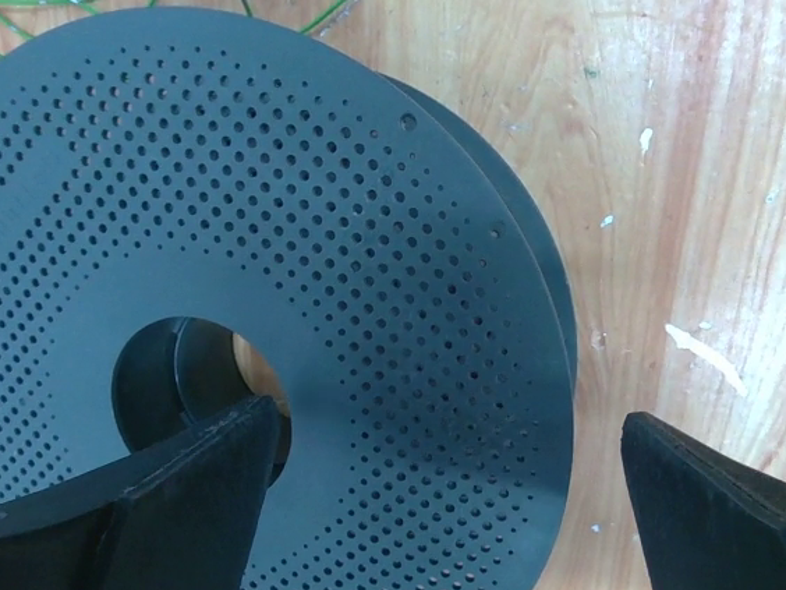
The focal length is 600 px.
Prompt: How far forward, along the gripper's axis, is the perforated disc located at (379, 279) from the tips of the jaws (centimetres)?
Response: around 1.8 centimetres

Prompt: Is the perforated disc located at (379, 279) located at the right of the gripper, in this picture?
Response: no

